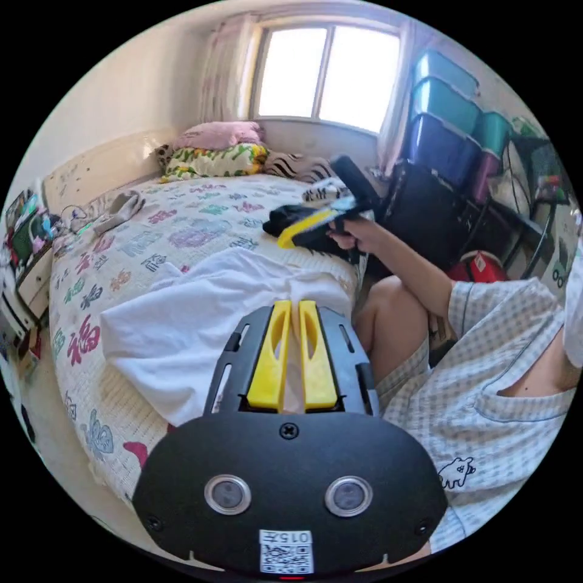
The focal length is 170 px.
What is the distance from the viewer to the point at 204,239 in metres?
0.479

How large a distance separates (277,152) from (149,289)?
1.938 metres

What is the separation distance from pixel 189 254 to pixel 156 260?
10.5 centimetres

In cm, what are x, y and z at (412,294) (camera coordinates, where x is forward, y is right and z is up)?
(43.0, 34.4, 0.7)

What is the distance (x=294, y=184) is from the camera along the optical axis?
44.54 inches

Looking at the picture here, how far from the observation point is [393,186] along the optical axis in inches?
38.21

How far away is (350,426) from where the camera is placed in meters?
0.046

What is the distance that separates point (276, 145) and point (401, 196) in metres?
1.445

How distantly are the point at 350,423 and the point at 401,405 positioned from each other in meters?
0.456

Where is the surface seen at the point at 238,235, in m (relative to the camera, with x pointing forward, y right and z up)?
(0.514, -0.182, 0.199)

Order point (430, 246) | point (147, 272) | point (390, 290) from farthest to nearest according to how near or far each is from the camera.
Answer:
point (430, 246), point (390, 290), point (147, 272)

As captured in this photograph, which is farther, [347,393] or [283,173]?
[283,173]

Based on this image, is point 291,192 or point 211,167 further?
point 211,167

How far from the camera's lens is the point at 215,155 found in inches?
45.86

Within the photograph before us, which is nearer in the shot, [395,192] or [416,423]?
[416,423]

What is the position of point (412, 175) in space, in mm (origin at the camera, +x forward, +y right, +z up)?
(737, 732, 751)

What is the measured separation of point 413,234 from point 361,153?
1.053 meters

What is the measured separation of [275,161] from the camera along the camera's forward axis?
1316 mm

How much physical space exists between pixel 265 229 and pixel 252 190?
541mm

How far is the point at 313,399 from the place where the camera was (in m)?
0.061

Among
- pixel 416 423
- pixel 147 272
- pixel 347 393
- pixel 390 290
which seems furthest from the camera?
pixel 390 290

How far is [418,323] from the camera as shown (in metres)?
0.414

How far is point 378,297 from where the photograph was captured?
503mm
